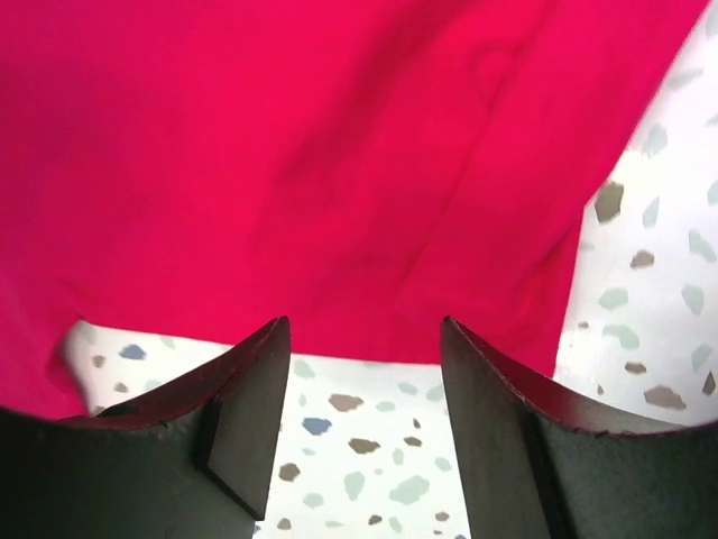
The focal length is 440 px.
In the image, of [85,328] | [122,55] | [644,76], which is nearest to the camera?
[644,76]

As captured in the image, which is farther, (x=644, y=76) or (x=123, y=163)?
(x=123, y=163)

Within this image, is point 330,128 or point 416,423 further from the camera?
point 416,423

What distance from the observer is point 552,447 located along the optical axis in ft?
0.20

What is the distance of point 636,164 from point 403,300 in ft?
0.44

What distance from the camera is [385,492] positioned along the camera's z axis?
27.9 cm

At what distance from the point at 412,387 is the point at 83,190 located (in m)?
0.24

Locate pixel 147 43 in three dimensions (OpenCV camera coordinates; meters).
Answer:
(-0.124, -0.131, 0.246)

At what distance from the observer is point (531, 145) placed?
0.22 meters

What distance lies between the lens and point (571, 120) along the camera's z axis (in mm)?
211

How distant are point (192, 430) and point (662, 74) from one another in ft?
0.78

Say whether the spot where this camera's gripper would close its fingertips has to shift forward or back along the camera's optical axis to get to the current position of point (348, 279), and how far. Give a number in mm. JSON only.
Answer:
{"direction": "forward", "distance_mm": 101}

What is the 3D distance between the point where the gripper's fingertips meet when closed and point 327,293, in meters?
0.11

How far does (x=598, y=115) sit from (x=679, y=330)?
0.382 ft

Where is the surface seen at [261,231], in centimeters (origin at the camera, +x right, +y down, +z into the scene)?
(-6.1, -2.6, 25.5)

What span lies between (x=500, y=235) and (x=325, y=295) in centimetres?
10.2

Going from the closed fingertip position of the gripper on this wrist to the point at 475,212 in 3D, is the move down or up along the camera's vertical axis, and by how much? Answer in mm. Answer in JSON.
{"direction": "up", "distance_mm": 51}

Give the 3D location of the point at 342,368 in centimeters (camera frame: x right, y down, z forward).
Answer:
(-1.5, 5.6, 26.6)

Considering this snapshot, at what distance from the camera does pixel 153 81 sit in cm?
25.0

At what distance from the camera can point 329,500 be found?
0.947ft

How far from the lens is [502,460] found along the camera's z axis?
0.08m

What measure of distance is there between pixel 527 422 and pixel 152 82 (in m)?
0.27

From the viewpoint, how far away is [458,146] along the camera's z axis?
22.5cm

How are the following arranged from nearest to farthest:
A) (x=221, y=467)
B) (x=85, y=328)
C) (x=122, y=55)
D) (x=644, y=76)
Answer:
(x=221, y=467) → (x=644, y=76) → (x=122, y=55) → (x=85, y=328)

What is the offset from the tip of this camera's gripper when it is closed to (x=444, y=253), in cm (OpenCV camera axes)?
(4.2, -3.0, 8.7)

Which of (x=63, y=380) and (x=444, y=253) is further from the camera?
(x=63, y=380)

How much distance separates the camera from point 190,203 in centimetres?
26.1
